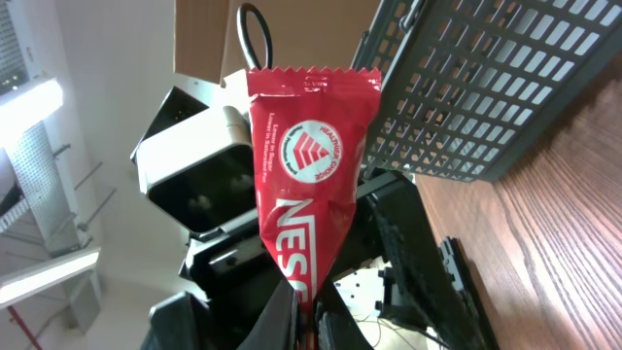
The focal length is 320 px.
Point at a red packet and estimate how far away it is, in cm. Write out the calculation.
Location: (314, 107)
Edge pixels: (309, 322), (314, 69)
Span in the image = sqrt((314 - 309)^2 + (322 - 69)^2) = 253 px
Real span ≈ 6.3 cm
Depth = focal length * real span / span in the image = 320 * 6.3 / 253 = 8.0 cm
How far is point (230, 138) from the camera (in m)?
0.115
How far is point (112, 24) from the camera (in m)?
2.392
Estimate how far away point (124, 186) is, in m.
3.183
